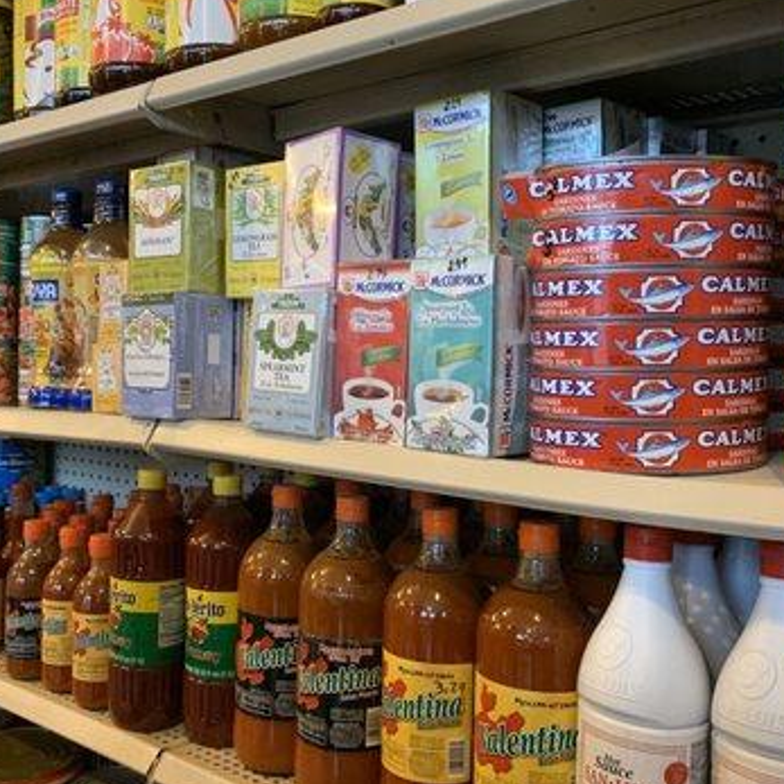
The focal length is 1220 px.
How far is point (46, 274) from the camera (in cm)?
125.3
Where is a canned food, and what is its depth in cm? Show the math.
Location: (640, 186)
Opposite edges: (502, 193), (773, 181)
Span in the image = √((773 - 502)² + (193 - 181)²) = 271 px
Physical span ≈ 17.0 cm
Distance = focal length · physical span / span in the image = 1220 · 17.0 / 271 = 76.5 cm
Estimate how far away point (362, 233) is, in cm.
97.4
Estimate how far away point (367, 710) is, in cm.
95.7
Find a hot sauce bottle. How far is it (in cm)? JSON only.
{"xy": [430, 692], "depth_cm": 89.6}
